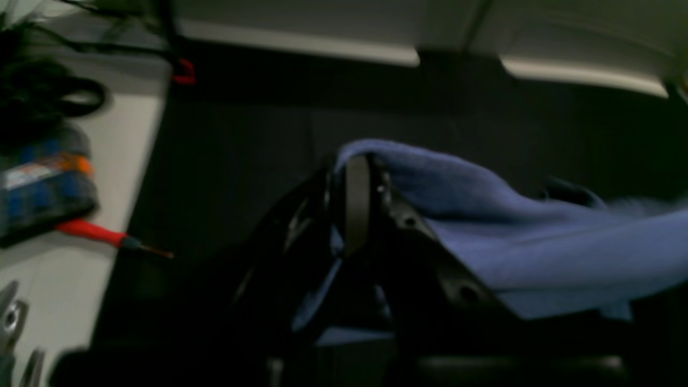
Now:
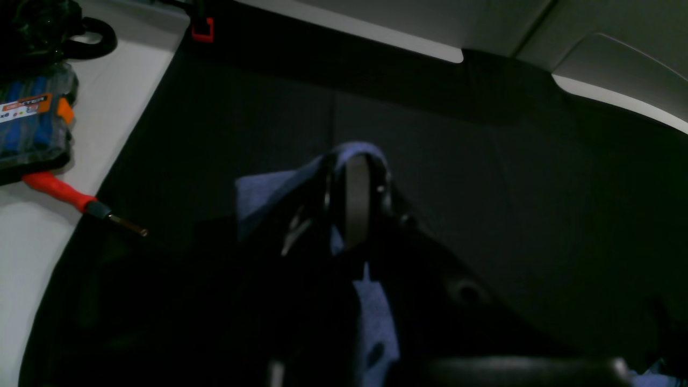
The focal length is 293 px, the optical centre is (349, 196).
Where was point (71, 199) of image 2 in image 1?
[106, 238]
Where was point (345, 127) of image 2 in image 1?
[323, 140]
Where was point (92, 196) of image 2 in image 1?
[124, 233]
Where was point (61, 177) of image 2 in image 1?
[93, 221]
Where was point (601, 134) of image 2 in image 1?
[549, 109]
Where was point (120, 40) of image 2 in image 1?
[110, 93]
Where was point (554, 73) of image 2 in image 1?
[504, 60]
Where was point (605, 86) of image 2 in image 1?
[550, 64]
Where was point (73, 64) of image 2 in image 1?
[76, 123]
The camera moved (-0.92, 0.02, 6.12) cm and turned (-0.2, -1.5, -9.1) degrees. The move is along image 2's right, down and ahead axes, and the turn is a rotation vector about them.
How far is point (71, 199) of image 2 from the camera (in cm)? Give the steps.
In image 1: (106, 238)
Lens distortion: small
Corrected for the turn = (106, 238) rotated by (0.2, 1.5, 9.1) degrees = (115, 199)
Disparity in x = 115 - 71 = 44 px
Pixels from centre = 115 - 349 = -234 px
Depth = (focal length * move right - pixels from centre * move ahead) / disparity = (293 * (-0.92) - (-234) * 6.12) / 44 = (-269.56 - (-1432.08)) / 44 = 1162.52 / 44 = 26.4 cm
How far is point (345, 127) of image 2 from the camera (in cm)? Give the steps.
In image 1: (323, 140)
Lens distortion: small
Corrected for the turn = (323, 140) rotated by (0.2, 1.5, 9.1) degrees = (340, 136)
Disparity in y = 136 - 127 = 9 px, too small to triangulate
Estimated depth: about 40.5 cm
